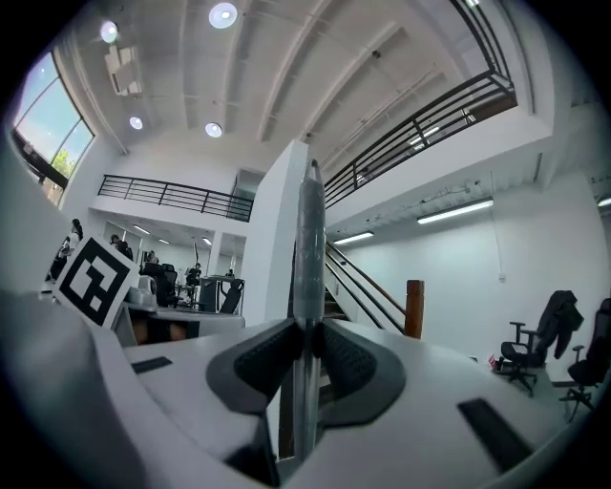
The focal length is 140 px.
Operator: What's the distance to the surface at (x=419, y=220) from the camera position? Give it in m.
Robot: 1.92 m
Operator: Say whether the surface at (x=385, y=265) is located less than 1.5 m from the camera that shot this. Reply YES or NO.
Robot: NO
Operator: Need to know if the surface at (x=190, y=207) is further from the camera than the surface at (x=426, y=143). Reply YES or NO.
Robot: YES
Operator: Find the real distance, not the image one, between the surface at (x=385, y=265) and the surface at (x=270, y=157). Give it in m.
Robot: 5.82 m
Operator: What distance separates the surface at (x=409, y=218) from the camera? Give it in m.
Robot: 2.59 m
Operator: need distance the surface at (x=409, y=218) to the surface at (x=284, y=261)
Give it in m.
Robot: 3.02 m
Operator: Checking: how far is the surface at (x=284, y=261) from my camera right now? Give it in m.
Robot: 0.60 m
